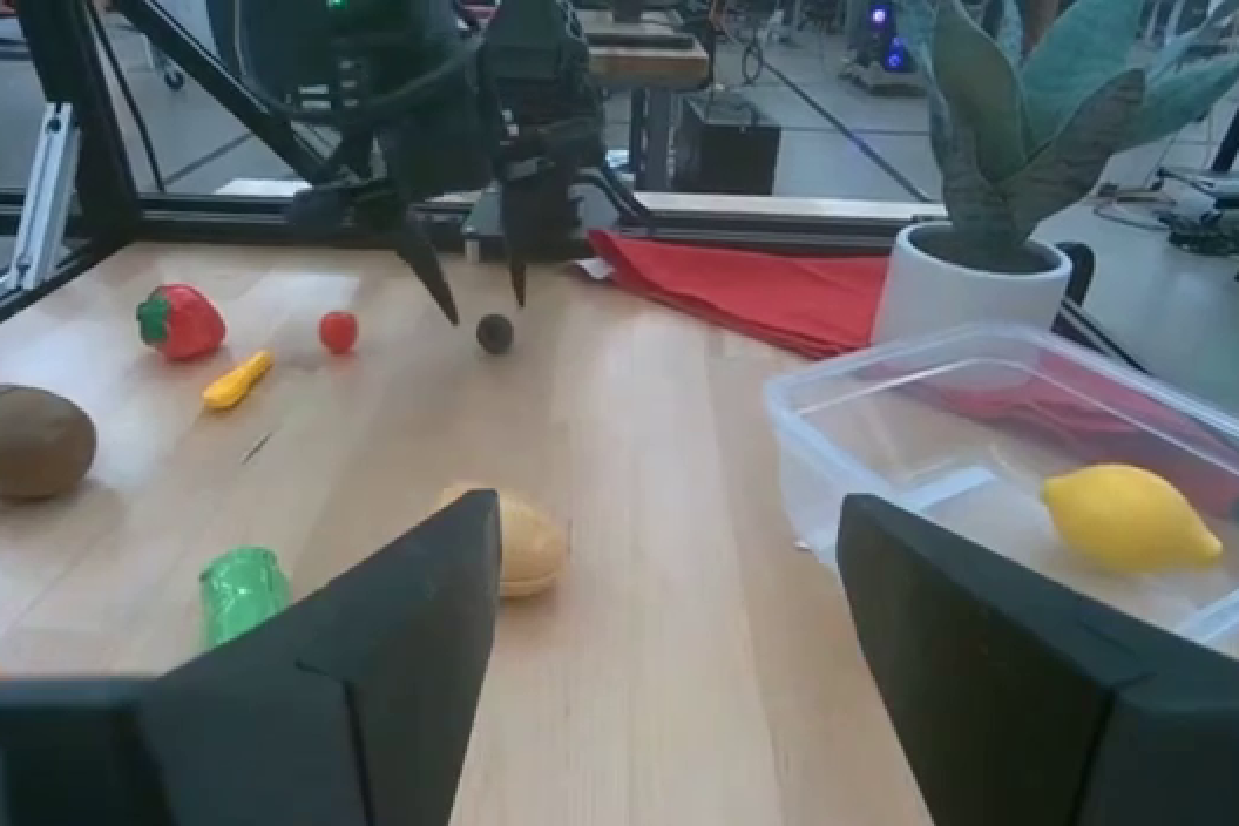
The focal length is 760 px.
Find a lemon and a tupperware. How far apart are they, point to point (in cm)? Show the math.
Lemon: pixel (1132, 517), depth ≈ 30.4 cm
Tupperware: pixel (942, 486), depth ≈ 37.4 cm
Offset in the image plane ≈ 4.6 cm
Depth offset = 37.4 − 30.4 = 7.0 cm
Total distance = √(offset in the image plane² + depth offset²) = √(4.6² + 7.0²) = 8.4 cm
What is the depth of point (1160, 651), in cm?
6.3
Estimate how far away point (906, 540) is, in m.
0.088
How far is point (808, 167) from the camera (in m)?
3.707
